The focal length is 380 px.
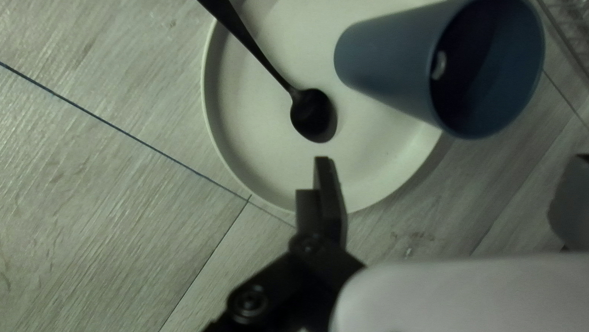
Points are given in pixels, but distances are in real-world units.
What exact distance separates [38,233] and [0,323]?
0.089 meters

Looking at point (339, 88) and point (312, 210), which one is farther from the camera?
point (339, 88)

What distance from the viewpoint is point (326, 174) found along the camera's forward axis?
0.436 ft

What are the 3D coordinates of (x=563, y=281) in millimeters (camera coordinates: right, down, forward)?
(54, 23, 79)

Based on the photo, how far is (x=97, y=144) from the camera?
1.008 feet

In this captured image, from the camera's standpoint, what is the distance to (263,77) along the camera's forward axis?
337 mm

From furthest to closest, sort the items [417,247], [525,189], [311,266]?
1. [525,189]
2. [417,247]
3. [311,266]

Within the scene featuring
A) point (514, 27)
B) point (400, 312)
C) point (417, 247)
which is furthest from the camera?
point (417, 247)

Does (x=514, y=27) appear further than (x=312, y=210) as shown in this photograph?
Yes

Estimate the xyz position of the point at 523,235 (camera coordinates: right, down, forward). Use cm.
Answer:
(31.4, 9.5, 53.5)

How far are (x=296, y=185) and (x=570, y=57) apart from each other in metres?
0.367

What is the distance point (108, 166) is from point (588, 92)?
22.07 inches

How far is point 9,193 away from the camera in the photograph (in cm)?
29.5

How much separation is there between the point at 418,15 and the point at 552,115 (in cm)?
34.4

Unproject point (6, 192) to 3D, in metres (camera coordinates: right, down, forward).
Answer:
(-0.222, 0.021, 0.295)

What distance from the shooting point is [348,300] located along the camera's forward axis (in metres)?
0.078

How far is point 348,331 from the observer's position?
73 mm

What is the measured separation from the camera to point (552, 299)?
0.075m

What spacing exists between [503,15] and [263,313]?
232mm

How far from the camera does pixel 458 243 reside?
494mm

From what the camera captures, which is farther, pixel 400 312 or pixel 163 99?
pixel 163 99

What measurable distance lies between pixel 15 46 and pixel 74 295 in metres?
0.210

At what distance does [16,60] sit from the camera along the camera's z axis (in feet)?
0.892
